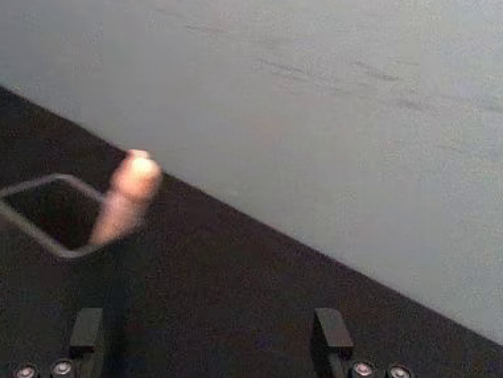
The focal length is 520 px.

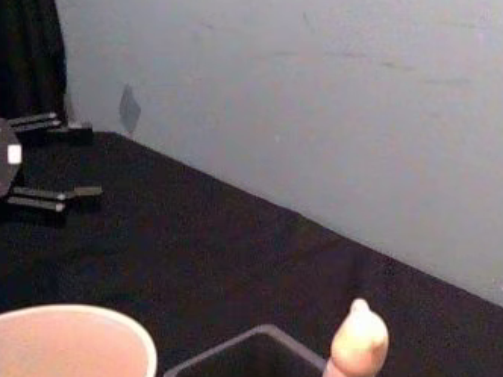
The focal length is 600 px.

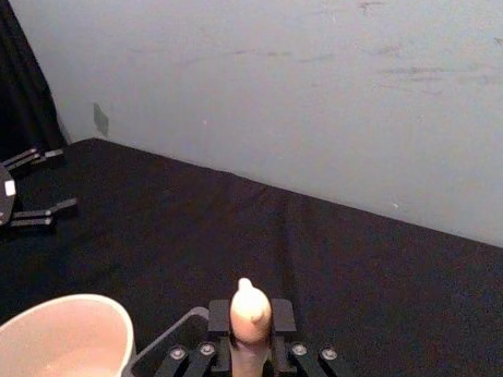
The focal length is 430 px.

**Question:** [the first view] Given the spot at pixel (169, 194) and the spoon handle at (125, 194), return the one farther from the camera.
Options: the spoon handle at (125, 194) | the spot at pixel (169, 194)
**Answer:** the spot at pixel (169, 194)

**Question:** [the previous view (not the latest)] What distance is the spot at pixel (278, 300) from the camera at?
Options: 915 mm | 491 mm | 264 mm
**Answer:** 491 mm

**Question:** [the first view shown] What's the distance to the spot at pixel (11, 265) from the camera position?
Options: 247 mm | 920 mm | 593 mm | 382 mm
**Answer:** 247 mm

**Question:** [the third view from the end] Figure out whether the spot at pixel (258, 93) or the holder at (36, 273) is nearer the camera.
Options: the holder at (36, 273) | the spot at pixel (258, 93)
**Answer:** the holder at (36, 273)

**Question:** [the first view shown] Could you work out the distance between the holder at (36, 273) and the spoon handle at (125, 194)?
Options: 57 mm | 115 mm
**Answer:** 57 mm

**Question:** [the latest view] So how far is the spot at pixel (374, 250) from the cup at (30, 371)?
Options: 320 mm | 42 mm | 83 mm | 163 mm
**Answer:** 320 mm

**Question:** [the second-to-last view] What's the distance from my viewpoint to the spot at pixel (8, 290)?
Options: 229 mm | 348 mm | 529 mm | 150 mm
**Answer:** 529 mm

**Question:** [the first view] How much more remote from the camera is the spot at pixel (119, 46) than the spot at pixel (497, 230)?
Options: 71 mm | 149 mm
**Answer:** 149 mm

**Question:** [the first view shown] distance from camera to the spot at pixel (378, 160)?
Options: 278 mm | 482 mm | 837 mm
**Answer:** 482 mm

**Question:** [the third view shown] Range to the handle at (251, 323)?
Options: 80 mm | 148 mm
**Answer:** 148 mm

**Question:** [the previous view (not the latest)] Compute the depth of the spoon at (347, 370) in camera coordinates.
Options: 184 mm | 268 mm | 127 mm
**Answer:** 184 mm

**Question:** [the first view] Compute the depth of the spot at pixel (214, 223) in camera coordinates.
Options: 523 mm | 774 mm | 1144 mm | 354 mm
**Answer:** 523 mm

